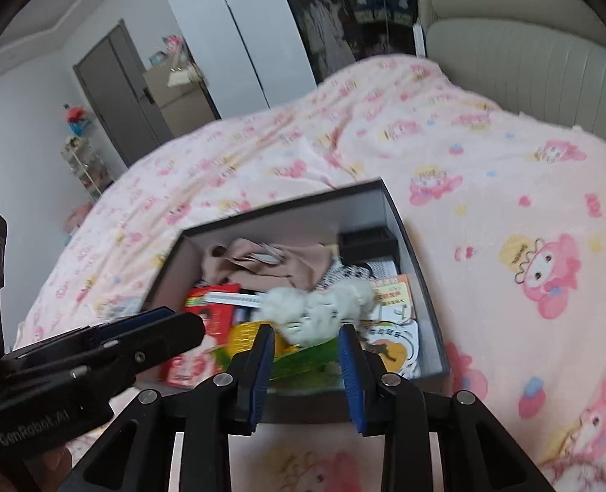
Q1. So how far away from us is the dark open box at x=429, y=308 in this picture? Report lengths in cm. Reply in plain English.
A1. Relative to the camera, the dark open box at x=429, y=308 sits at a depth of 15.8 centimeters.

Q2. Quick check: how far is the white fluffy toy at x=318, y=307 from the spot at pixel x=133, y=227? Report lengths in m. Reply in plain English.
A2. The white fluffy toy at x=318, y=307 and the spot at pixel x=133, y=227 are 0.713 meters apart.

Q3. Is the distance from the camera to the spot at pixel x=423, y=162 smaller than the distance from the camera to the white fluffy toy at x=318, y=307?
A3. No

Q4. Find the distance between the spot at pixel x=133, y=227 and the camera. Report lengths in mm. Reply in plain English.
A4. From where the picture was taken, the spot at pixel x=133, y=227 is about 666 millimeters away.

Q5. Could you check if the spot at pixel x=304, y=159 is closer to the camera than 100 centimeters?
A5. Yes

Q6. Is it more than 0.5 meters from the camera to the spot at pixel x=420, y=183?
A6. No

